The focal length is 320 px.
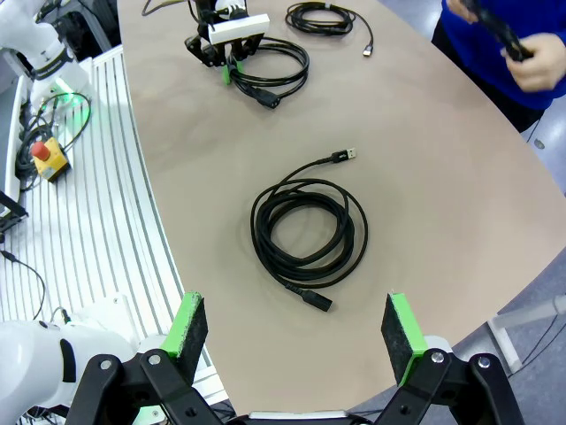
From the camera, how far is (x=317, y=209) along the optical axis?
409 millimetres

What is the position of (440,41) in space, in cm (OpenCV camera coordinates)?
(40.7, -46.8, 66.7)

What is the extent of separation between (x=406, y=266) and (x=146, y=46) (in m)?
0.68

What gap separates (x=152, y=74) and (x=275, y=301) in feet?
1.61

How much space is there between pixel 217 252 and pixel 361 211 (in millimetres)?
187

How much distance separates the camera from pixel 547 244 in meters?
0.36

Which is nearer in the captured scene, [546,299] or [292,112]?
[292,112]

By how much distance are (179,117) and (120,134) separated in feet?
0.97

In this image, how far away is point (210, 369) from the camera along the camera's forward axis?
0.47 meters

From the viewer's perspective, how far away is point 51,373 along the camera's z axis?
0.911ft

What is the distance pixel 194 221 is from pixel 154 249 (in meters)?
0.20

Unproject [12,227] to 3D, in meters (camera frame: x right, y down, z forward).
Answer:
(-0.703, 0.019, 0.607)

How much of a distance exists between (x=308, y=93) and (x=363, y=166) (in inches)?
6.36

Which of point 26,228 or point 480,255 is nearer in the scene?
point 480,255

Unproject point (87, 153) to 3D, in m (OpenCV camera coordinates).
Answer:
(-0.485, -0.165, 0.669)

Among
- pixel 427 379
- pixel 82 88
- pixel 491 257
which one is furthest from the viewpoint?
pixel 82 88

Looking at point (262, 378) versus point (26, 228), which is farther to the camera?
point (26, 228)

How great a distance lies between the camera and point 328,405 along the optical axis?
314mm

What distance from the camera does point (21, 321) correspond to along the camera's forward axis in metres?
0.28

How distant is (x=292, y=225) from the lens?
40.3 centimetres

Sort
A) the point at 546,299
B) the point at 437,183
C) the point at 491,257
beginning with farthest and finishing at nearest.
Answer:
the point at 546,299 > the point at 437,183 > the point at 491,257

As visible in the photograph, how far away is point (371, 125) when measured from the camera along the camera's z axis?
18.05 inches

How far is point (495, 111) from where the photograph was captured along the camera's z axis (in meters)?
0.46
